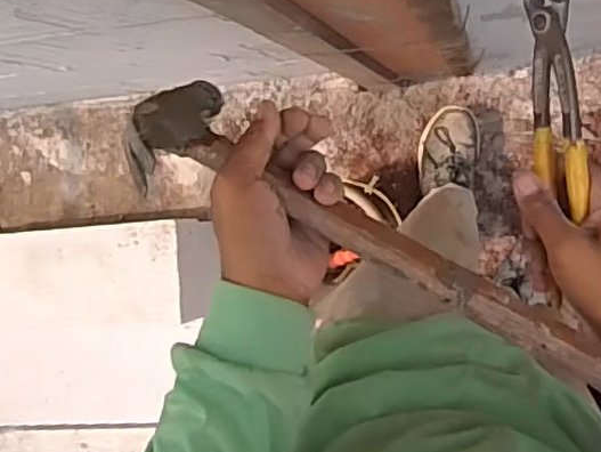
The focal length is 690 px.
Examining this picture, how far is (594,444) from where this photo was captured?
50.5 cm

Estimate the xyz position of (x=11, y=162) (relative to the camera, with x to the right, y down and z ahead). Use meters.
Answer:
(-0.624, -0.147, 1.634)

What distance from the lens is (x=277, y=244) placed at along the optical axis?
41.9 centimetres

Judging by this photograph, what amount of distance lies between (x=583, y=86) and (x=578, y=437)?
3.123ft

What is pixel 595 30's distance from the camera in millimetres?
1223

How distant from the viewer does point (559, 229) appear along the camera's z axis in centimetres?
41.7

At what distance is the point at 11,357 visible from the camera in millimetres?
1506

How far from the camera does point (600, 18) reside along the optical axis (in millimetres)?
1202

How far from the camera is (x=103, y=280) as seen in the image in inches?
54.59

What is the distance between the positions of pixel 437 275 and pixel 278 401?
11.6 centimetres

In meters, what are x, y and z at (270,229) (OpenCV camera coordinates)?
(-0.015, 0.001, 0.418)

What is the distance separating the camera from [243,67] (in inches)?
48.25

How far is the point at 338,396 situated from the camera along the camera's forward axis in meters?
0.53

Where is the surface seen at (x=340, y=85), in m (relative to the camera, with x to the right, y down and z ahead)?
(0.087, -0.287, 1.384)
